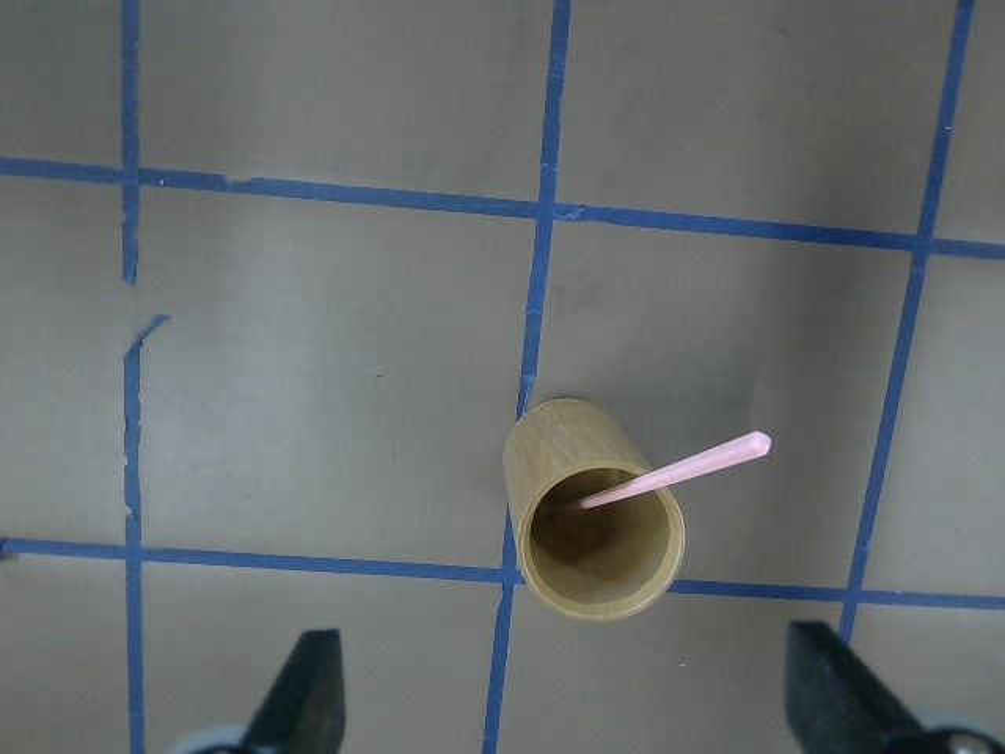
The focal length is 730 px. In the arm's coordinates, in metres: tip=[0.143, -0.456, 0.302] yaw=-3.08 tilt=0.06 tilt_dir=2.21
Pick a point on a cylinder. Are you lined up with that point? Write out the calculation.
Cylinder: at (599, 564)
Spot straight below the gripper: (510, 400)
Offset right in the image: about 0.044 m
Offset up in the image: about -0.078 m
Image right, in the arm's axes = (cos(yaw), sin(yaw)) = (cos(-3.08), sin(-3.08)) = (-0.998, -0.062)
Image up, in the arm's axes = (-sin(yaw), cos(yaw)) = (0.062, -0.998)
Move = offset right * image right + offset up * image up = 0.044 * (-0.998, -0.062) + (-0.078) * (0.062, -0.998) = (-0.049, 0.075) m
New position = tip + move = (0.143, -0.456) + (-0.049, 0.075) = (0.094, -0.381) m
Length of the move = sqrt((-0.049)^2 + 0.075^2) = 0.090 m
Lined up (within 0.02 m)? 0.090 >= 0.02, so no
